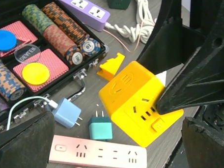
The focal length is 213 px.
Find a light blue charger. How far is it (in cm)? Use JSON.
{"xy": [67, 113], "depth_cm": 39.2}
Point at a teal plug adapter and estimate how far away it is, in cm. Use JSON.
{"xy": [100, 127], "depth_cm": 41.0}
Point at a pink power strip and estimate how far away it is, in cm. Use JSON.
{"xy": [98, 152], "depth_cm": 38.5}
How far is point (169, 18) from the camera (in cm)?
23.6
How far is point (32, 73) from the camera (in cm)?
41.1
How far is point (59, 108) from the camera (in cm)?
38.4
